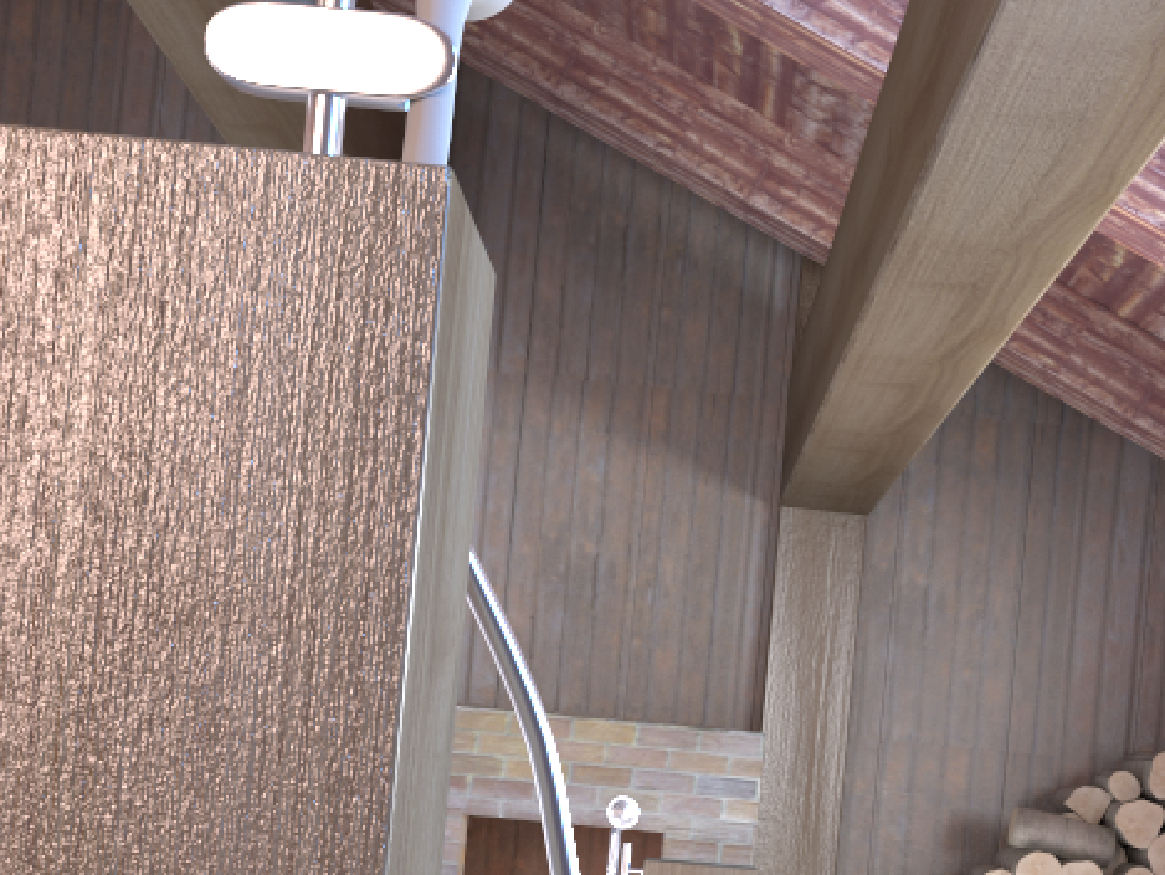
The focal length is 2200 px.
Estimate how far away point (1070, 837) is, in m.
6.223
